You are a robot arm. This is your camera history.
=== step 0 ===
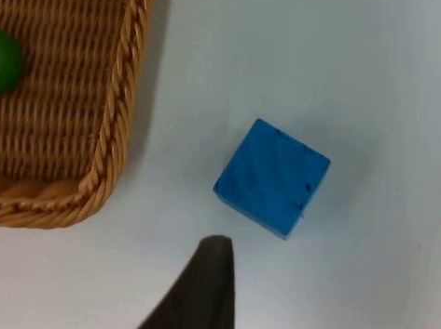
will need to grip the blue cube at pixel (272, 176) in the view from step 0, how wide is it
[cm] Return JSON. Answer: {"answer_cm": 5.0}
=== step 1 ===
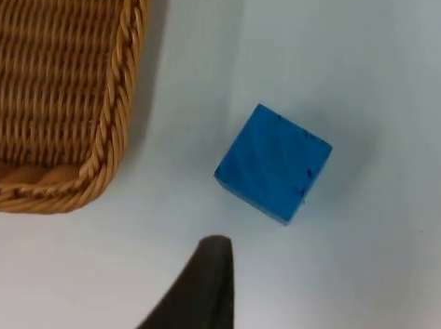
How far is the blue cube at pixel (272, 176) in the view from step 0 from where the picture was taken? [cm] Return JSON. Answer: {"answer_cm": 31.8}
